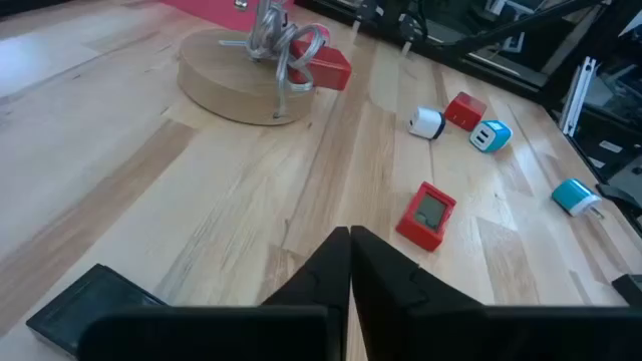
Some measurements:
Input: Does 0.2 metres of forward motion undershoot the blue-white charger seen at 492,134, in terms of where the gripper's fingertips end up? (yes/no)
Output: Yes
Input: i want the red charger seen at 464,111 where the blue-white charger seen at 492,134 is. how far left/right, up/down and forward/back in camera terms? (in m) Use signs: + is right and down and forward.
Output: [0.016, 0.038, -0.041]
